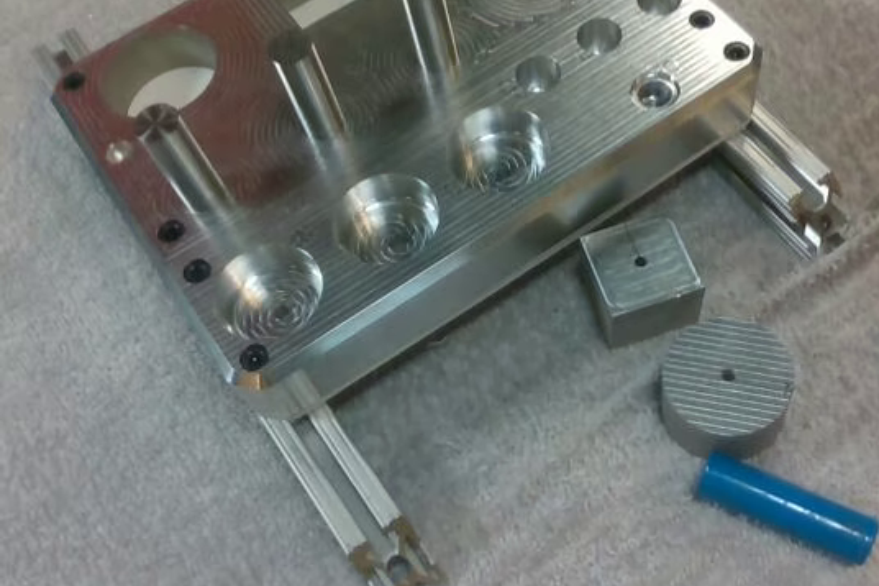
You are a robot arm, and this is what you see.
Q: Can u tell how long the blue cylinder seen at column 730, row 485 is
Reply in plain English.
A: Roughly 6.4 cm.
Q: Planning a pinch grasp: is the grey square block seen at column 646, row 284 narrower than the 9.8 cm finger gap?
A: yes
Q: How wide does the hand have to open to take the blue cylinder seen at column 730, row 485? Reply in plain English.
A: About 1.7 cm.
